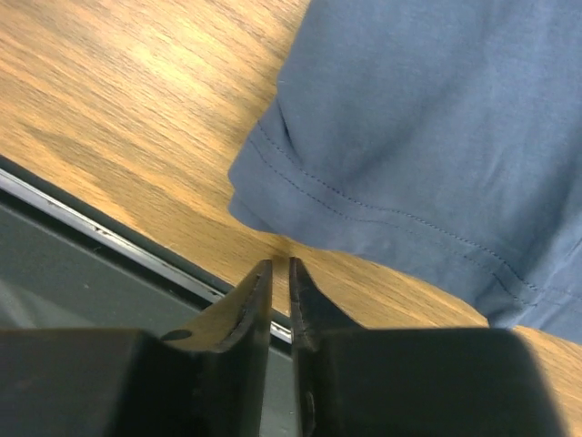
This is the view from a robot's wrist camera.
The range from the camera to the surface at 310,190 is 14.0 cm.
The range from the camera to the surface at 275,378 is 18.9 cm.
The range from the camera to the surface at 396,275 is 15.8 cm.
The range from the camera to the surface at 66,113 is 13.0 cm.
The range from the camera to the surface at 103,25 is 11.6 cm.
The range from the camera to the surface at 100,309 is 17.1 cm.
